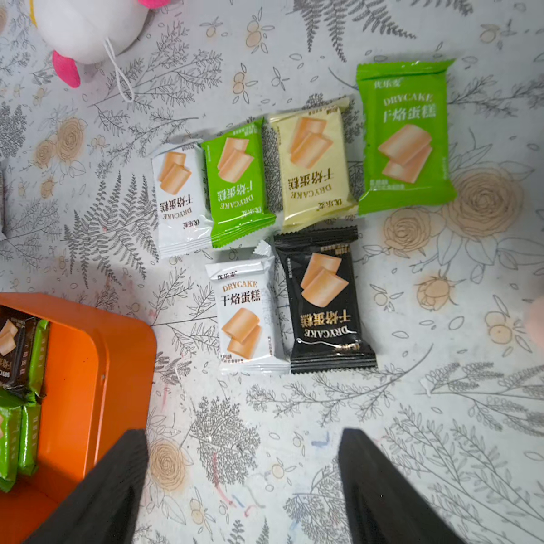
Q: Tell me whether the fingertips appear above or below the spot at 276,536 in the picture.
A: In the picture, the fingertips are above the spot at 276,536.
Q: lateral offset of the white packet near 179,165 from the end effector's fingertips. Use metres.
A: 0.053 metres left, roughly.
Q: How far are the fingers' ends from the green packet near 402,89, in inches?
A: It's 7.8 inches.
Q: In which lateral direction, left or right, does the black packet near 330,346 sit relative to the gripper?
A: Going by the photo, right.
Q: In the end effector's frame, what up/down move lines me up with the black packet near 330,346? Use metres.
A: In the end effector's frame, the vertical correction needed to align with the black packet near 330,346 is 0.038 metres down.
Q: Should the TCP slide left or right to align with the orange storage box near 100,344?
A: Left, judging by the image.
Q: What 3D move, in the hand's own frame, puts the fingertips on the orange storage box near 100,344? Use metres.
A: It's 0.102 metres left, 0.052 metres down and 0.109 metres forward.
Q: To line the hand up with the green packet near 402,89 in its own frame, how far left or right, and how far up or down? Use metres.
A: The alignment correction needed for the green packet near 402,89 in the gripper frame is 0.093 metres right and 0.097 metres up.
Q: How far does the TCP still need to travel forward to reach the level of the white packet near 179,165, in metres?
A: It's 0.191 metres.
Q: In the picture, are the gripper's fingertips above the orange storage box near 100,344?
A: No.
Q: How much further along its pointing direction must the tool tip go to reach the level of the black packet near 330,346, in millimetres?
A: The black packet near 330,346: 91 millimetres.
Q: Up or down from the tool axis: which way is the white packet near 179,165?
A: In the gripper's own frame, the vertical direction toward the white packet near 179,165 is up.
